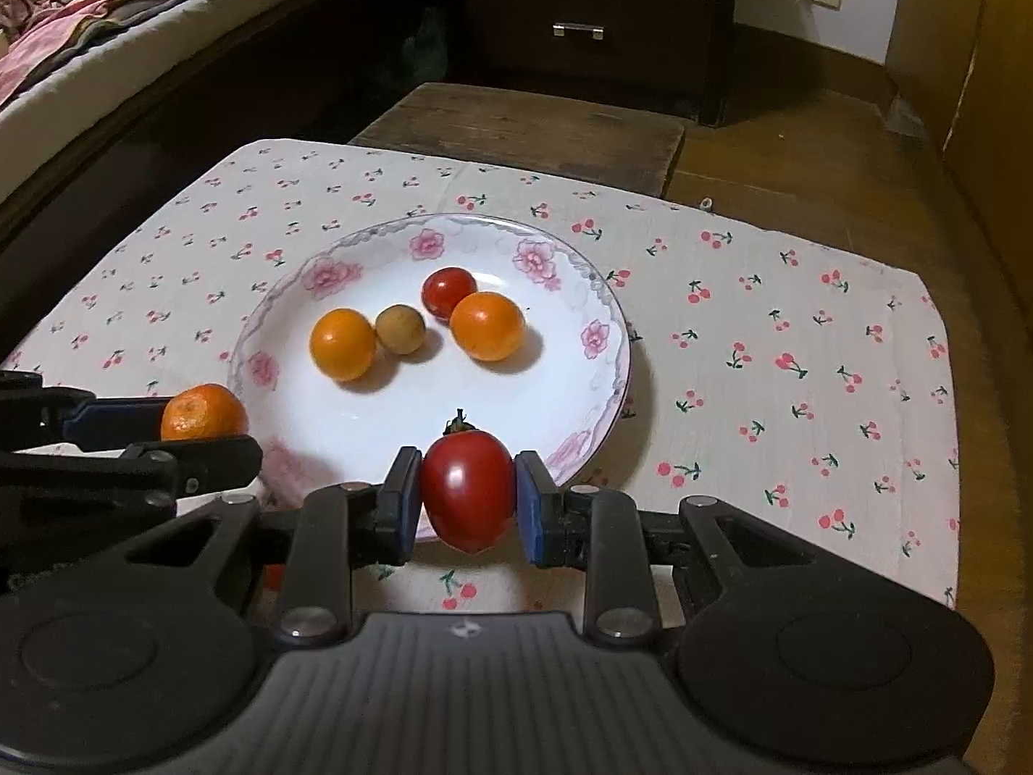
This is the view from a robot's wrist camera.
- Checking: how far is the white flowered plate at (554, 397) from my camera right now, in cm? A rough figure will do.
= 25
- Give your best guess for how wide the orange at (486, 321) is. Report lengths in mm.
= 35
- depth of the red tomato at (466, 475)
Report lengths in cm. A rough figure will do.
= 13
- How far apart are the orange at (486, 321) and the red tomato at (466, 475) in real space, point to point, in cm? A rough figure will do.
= 12
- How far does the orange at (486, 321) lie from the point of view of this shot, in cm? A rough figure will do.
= 25
